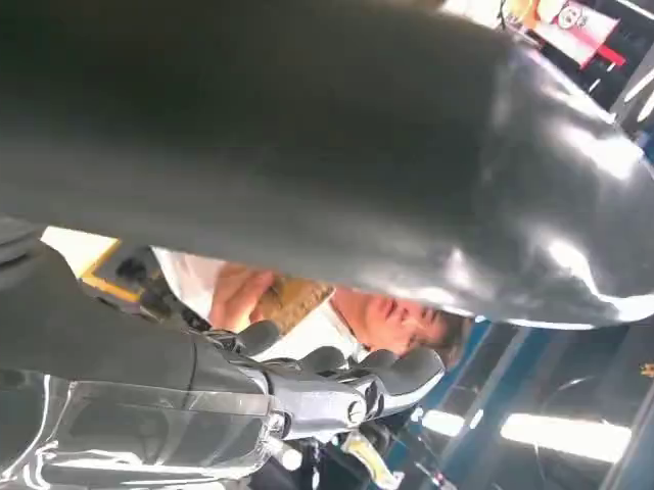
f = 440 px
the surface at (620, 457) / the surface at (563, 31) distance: 2.2 meters
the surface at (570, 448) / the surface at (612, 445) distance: 0.3 meters
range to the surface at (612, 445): 2.3 meters
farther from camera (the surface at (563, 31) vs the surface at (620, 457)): the surface at (620, 457)
